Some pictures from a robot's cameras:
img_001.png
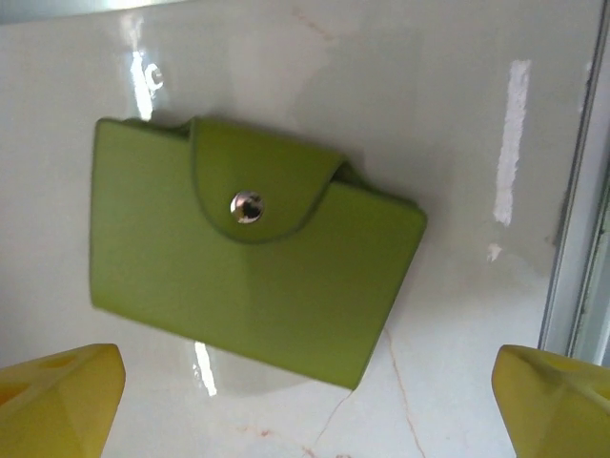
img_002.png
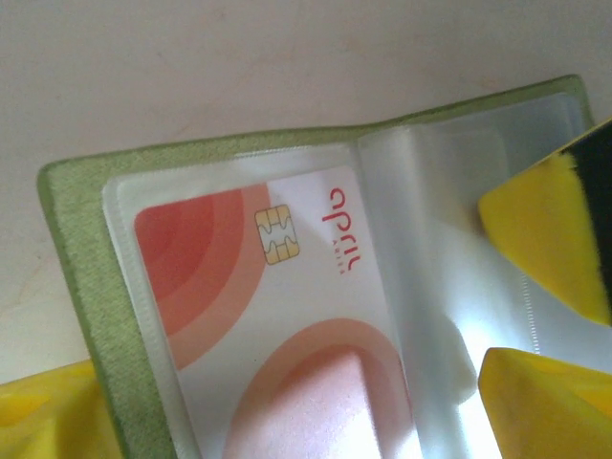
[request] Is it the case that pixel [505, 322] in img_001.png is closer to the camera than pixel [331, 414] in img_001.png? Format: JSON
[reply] {"estimate": true}
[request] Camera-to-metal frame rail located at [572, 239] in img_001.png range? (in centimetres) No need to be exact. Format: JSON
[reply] {"estimate_cm": 12}
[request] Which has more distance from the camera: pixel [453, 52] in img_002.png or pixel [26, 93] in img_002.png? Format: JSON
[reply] {"estimate": "pixel [453, 52] in img_002.png"}
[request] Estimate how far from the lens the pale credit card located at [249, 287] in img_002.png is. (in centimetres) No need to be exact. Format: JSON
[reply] {"estimate_cm": 7}
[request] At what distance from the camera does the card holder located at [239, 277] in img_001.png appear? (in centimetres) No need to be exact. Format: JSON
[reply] {"estimate_cm": 13}
